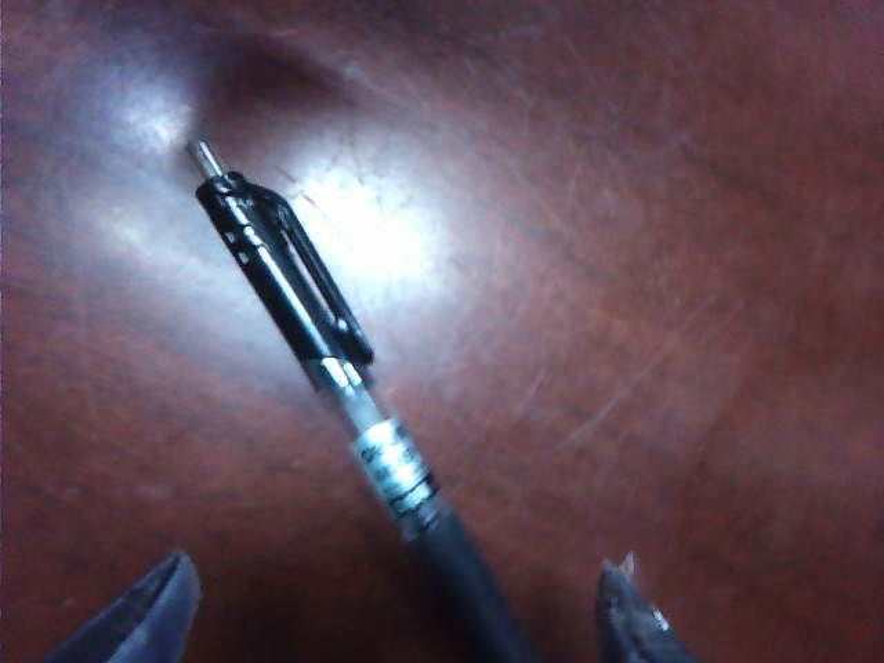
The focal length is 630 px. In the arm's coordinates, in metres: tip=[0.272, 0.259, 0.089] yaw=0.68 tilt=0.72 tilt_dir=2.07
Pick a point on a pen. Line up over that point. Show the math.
Pen: pixel (263, 234)
Where the gripper would land: (382, 530)
Error right in the picture ~ -0.027 m
Error up in the picture ~ 0.062 m
Picture right, in the arm's axes = (cos(yaw), sin(yaw)) = (cos(0.68), sin(0.68)) = (0.778, 0.629)
Picture up, in the arm's axes = (-sin(yaw), cos(yaw)) = (-0.629, 0.778)
Move = error right * picture right + error up * picture up = -0.027 * (0.778, 0.629) + 0.062 * (-0.629, 0.778) = (-0.060, 0.031) m
Goal = tip + move = (0.272, 0.259) + (-0.060, 0.031) = (0.212, 0.290) m
Length of the move = sqrt((-0.060)**2 + 0.031**2) = 0.068 m
Lined up before the move (within 0.02 m)? 0.068 >= 0.02, so no
